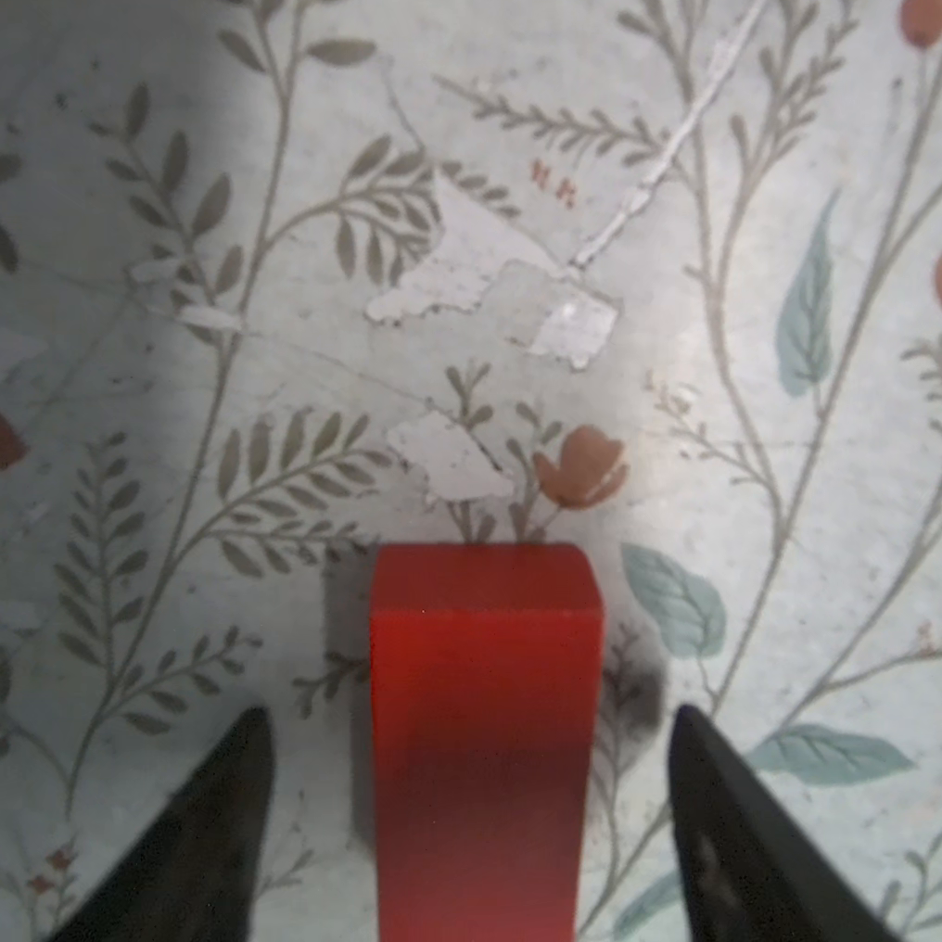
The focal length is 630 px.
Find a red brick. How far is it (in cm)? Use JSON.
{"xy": [482, 726], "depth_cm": 8.1}
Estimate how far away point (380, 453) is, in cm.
8.6
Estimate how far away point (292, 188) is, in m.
0.076
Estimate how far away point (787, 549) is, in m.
0.093
